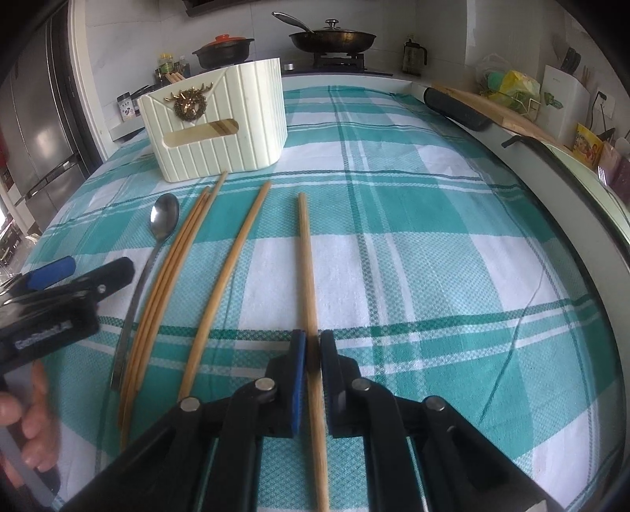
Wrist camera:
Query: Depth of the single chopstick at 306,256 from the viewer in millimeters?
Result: 162
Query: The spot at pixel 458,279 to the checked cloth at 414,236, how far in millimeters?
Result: 48
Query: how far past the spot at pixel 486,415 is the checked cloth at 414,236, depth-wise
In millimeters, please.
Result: 84
